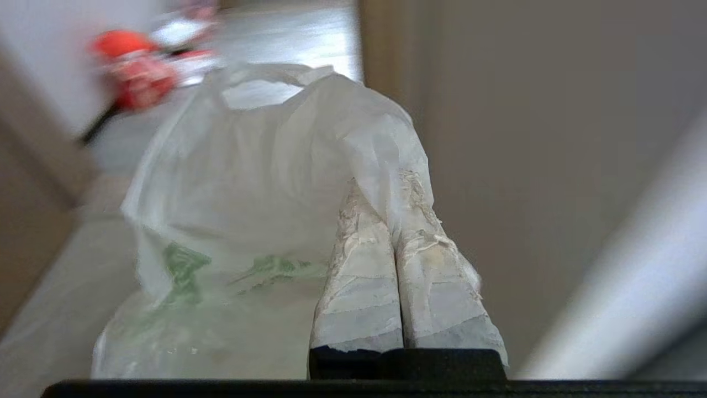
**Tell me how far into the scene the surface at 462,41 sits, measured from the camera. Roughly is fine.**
around 23 in

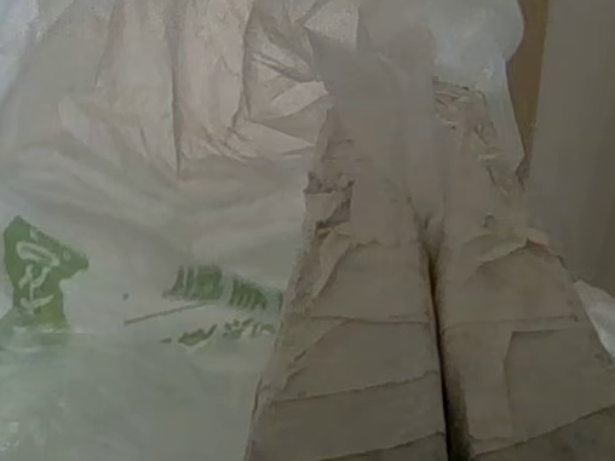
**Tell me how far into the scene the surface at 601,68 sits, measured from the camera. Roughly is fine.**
around 18 in

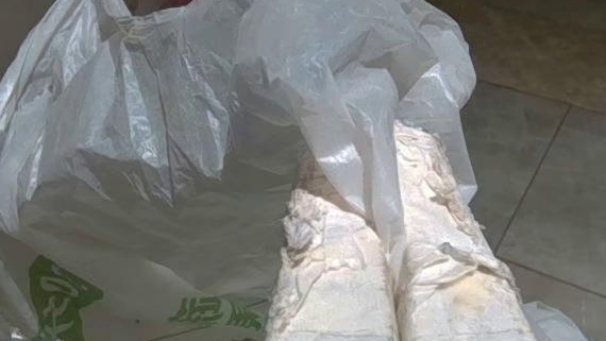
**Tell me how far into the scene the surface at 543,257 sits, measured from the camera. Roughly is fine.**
around 38 in

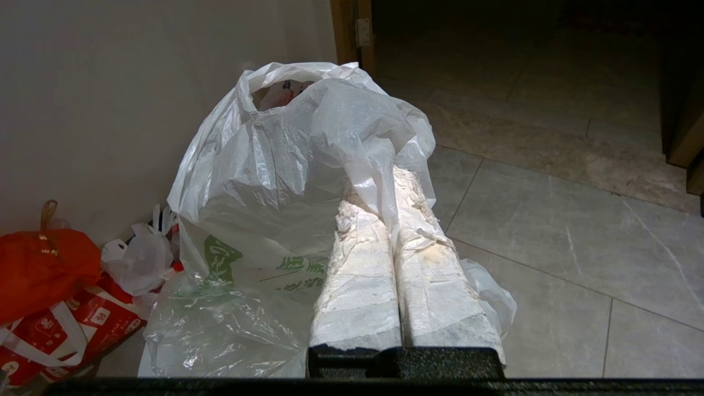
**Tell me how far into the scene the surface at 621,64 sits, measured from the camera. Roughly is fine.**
around 61 in

